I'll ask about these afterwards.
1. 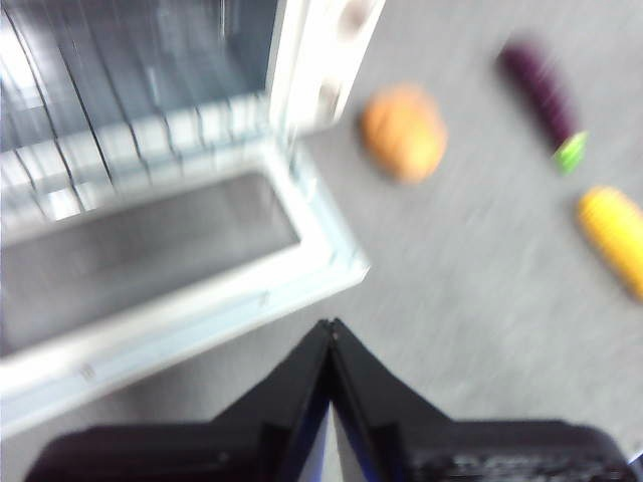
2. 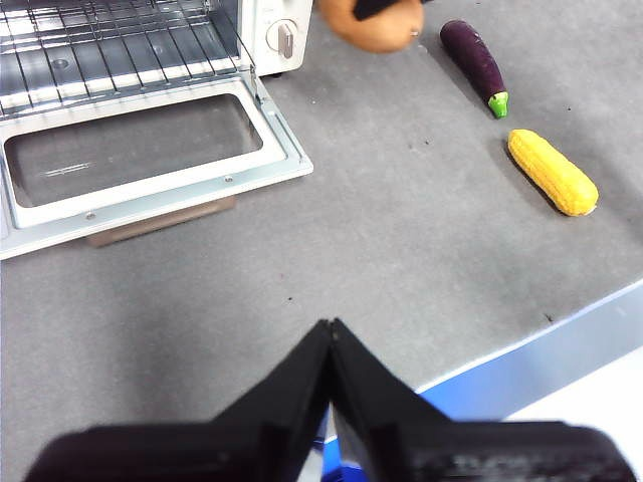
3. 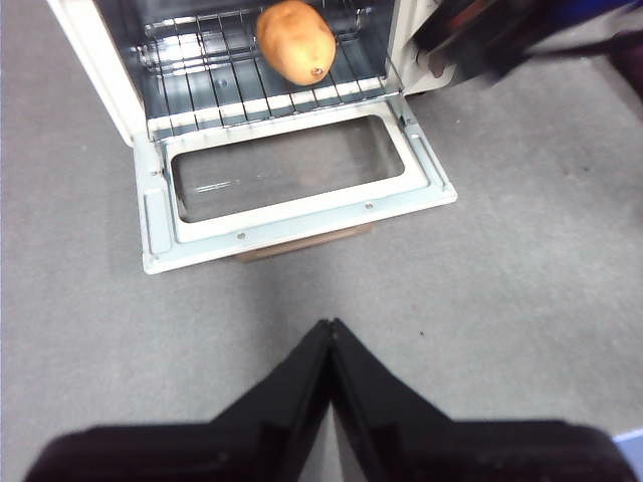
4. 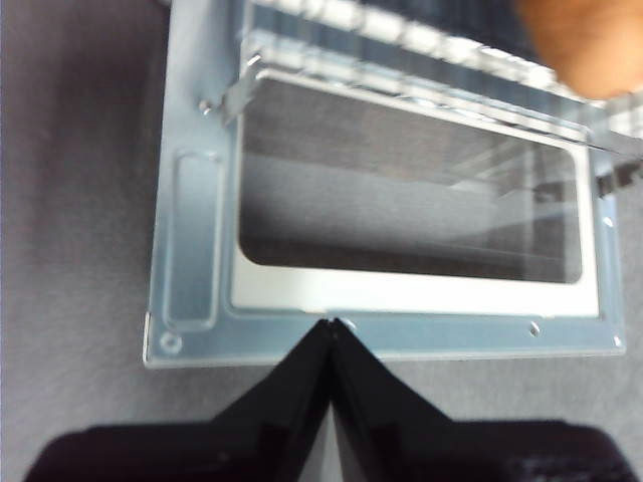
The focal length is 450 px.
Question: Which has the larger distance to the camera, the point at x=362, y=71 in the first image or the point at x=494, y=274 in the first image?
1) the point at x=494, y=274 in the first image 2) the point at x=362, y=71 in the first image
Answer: 2)

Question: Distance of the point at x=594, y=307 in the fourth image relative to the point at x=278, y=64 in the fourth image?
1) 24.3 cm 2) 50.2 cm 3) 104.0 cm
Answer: 1)

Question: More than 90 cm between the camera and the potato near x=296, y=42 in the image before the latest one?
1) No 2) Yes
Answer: 1)

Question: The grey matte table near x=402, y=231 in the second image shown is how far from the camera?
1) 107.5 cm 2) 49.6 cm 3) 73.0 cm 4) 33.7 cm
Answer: 2)

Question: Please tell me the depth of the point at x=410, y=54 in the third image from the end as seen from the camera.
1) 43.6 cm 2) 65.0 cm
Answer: 2)

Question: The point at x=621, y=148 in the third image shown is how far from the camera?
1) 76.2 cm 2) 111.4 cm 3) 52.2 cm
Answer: 3)

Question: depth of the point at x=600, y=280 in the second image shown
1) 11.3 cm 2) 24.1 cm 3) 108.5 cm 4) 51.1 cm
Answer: 4)

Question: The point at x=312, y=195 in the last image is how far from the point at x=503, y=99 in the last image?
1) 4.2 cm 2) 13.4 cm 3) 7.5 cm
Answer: 2)

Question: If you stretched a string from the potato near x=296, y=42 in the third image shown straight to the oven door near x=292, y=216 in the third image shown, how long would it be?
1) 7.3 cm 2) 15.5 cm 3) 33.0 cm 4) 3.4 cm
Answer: 2)

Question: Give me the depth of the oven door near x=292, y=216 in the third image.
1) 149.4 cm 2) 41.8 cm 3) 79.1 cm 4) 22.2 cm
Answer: 2)

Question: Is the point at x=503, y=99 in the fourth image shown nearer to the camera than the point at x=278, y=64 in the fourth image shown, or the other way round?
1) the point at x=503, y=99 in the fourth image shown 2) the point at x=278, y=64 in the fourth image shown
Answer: 2)

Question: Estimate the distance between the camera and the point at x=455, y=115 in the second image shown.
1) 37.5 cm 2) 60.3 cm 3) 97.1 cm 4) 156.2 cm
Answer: 2)

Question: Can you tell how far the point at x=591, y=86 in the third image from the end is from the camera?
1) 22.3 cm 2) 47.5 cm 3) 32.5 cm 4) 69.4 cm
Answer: 4)

